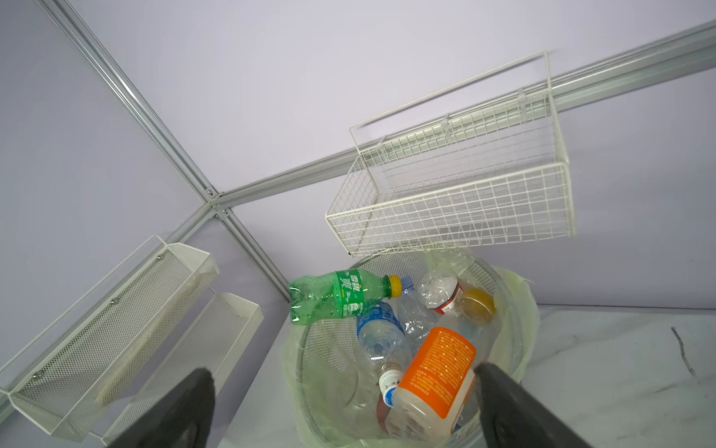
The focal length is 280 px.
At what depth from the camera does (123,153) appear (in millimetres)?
577

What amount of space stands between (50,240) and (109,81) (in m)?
0.328

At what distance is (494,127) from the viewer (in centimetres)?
37.8

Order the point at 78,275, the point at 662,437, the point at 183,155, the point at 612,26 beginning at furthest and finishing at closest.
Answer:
the point at 183,155 → the point at 78,275 → the point at 662,437 → the point at 612,26

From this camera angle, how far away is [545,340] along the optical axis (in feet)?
1.689

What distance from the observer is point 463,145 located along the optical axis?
42.4 centimetres

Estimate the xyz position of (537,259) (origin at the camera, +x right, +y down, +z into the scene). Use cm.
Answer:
(32.1, 5.9, 51.9)

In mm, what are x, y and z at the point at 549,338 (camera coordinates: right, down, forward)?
(338, 190, 514)

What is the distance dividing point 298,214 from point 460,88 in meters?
0.432

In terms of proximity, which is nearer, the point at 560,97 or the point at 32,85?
the point at 560,97

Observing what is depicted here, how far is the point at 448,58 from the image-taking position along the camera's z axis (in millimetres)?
360

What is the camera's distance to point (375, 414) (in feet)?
1.063

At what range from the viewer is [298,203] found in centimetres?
64.1

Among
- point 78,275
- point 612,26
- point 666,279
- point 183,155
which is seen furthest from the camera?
point 183,155

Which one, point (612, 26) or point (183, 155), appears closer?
point (612, 26)

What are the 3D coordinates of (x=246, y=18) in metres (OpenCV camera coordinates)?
(-0.173, -0.295, 0.410)

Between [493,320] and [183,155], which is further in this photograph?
[183,155]

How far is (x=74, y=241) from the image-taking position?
0.497m

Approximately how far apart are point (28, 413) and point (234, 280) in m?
0.433

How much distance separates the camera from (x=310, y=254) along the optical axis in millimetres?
756

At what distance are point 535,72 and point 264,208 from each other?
23.33 inches

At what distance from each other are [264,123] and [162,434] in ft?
1.744

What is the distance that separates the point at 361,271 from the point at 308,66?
30.6cm
